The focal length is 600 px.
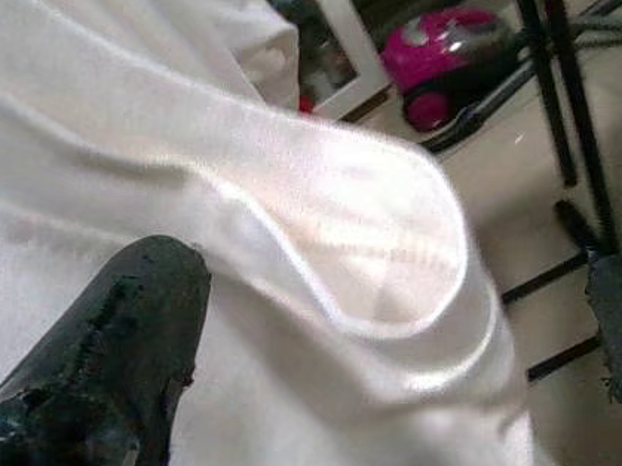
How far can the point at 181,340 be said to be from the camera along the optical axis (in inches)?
3.49

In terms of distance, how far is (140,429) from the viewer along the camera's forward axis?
0.071 m

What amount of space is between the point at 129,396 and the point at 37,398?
0.011 meters

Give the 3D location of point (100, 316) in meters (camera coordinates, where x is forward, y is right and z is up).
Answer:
(0.073, -0.025, -0.010)

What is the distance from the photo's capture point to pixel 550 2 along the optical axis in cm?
63.6

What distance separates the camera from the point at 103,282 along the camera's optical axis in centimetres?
8.0

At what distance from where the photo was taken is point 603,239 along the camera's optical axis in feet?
2.687

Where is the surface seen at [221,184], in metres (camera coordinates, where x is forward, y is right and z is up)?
(0.133, -0.019, 0.011)

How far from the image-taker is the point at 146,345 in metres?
0.077

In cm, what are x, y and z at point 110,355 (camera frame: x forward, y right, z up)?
(7.0, -2.3, -1.4)

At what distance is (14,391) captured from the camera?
0.213ft

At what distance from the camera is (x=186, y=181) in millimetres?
134

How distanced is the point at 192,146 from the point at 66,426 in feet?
0.277

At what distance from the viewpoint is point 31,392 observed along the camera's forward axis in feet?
0.207
